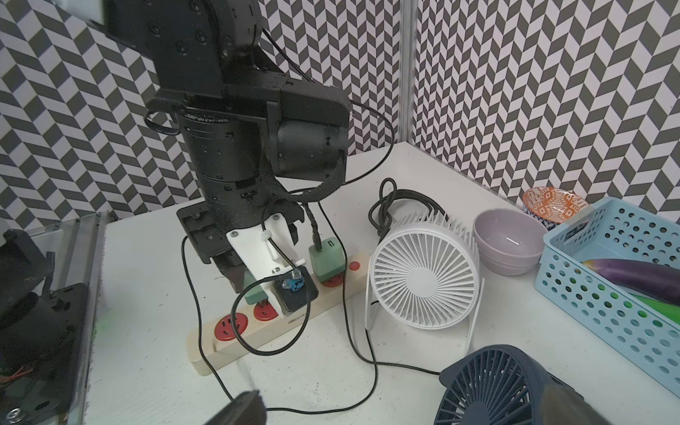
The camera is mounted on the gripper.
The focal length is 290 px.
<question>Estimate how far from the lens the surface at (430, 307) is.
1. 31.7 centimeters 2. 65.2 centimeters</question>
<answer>1.</answer>
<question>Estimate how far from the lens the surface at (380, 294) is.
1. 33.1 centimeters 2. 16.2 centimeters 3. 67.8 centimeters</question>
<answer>1.</answer>
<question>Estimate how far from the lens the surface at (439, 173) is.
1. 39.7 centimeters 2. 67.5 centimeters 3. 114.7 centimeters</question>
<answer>2.</answer>
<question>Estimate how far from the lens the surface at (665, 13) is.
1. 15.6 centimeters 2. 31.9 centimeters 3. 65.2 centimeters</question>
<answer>2.</answer>
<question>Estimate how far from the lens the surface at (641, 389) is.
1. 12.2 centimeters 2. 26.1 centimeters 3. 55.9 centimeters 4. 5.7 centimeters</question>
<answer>2.</answer>
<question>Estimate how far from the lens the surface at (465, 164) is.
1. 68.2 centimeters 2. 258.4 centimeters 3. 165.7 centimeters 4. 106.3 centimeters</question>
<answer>1.</answer>
